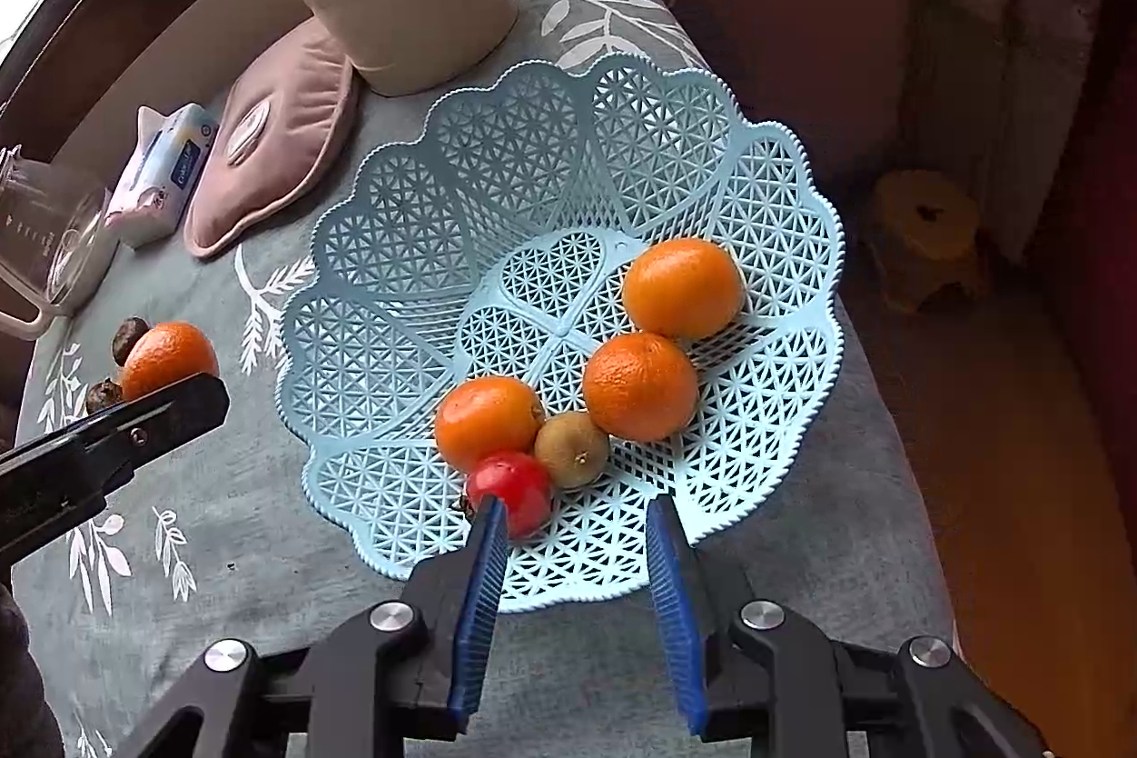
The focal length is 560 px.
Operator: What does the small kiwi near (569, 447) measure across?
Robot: 2.6 centimetres
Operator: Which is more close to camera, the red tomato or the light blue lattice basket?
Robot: the red tomato
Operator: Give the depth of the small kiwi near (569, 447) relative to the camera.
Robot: 19.1 centimetres
